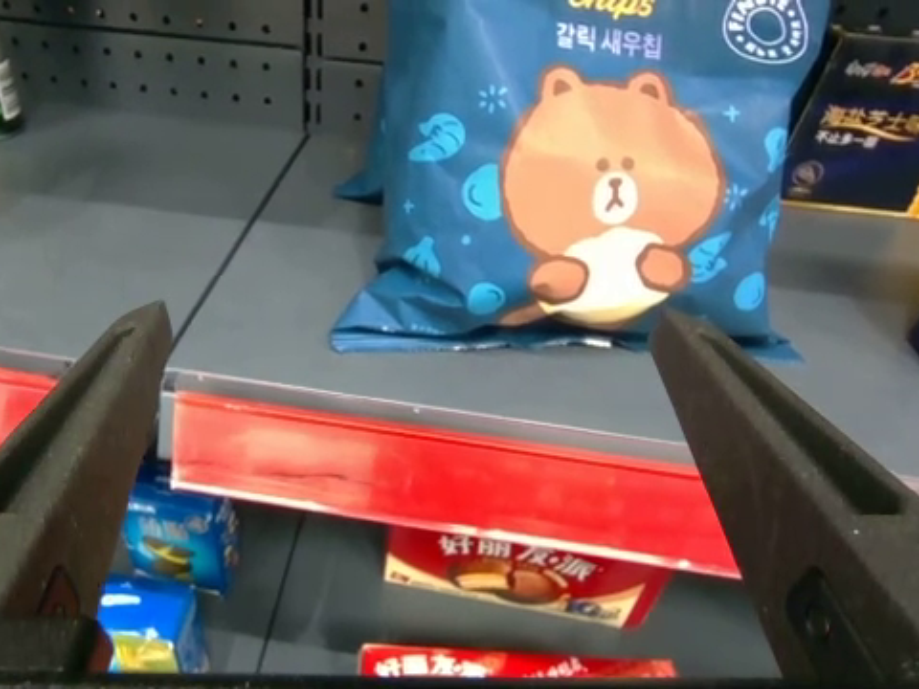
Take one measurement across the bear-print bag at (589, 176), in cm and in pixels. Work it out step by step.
Real span ~ 20.5 cm
Edges: (357, 176), (780, 176)
Span in the image = 780 - 357 = 423 px
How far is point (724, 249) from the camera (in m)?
0.228
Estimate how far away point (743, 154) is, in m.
0.222
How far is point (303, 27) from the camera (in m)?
0.395
